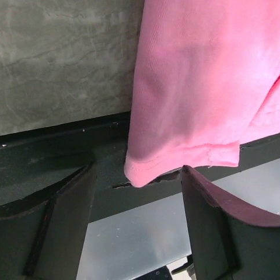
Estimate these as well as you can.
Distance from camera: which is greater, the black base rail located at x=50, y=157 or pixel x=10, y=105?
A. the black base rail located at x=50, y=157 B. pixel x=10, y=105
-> A
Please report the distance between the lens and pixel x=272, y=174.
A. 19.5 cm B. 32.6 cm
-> B
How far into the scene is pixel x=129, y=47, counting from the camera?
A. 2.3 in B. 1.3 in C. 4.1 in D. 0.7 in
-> C
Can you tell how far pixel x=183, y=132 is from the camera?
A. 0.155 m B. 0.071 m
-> A
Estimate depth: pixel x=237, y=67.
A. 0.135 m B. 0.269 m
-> A
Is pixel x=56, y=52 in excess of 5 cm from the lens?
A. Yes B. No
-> A
